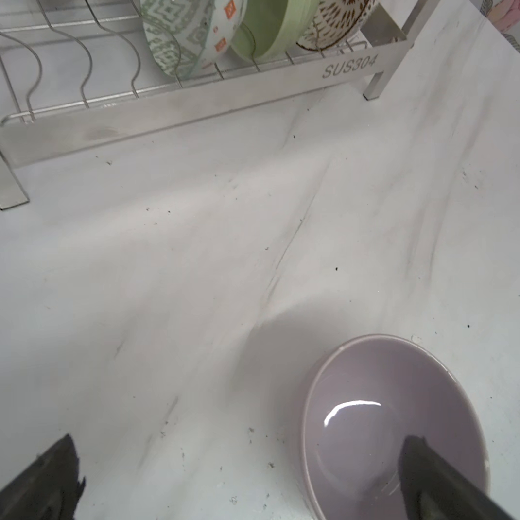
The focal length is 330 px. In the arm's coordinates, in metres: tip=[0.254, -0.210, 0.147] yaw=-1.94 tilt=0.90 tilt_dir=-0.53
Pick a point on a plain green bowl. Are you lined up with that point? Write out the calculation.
Plain green bowl: pixel (281, 8)
Spot straight below the gripper: (195, 443)
Offset right in the image ≈ 0.043 m
Offset up in the image ≈ 0.285 m
Image right, in the arm's axes = (cos(yaw), sin(yaw)) = (cos(-1.94), sin(-1.94)) = (-0.361, -0.933)
Image up, in the arm's axes = (-sin(yaw), cos(yaw)) = (0.933, -0.361)
Move = offset right × image right + offset up × image up = 0.043 × (-0.361, -0.933) + 0.285 × (0.933, -0.361) = (0.250, -0.143) m
Target = tip + move = (0.254, -0.210) + (0.250, -0.143) = (0.504, -0.353) m
Length of the move = √(0.250² + (-0.143)²) = 0.288 m
Lined up (within 0.02 m)? 0.288 ≥ 0.02, so no
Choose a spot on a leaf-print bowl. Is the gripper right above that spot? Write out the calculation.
Leaf-print bowl: pixel (191, 18)
Spot straight below the gripper: (195, 443)
Offset right in the image ≈ -0.025 m
Offset up in the image ≈ 0.326 m
Image right, in the arm's axes = (cos(yaw), sin(yaw)) = (cos(-1.94), sin(-1.94)) = (-0.361, -0.933)
Image up, in the arm's axes = (-sin(yaw), cos(yaw)) = (0.933, -0.361)
Move = offset right × image right + offset up × image up = -0.025 × (-0.361, -0.933) + 0.326 × (0.933, -0.361) = (0.313, -0.094) m
Target = tip + move = (0.254, -0.210) + (0.313, -0.094) = (0.567, -0.304) m
Length of the move = √(0.313² + (-0.094)²) = 0.327 m
Lined up (within 0.02 m)? 0.327 ≥ 0.02, so no
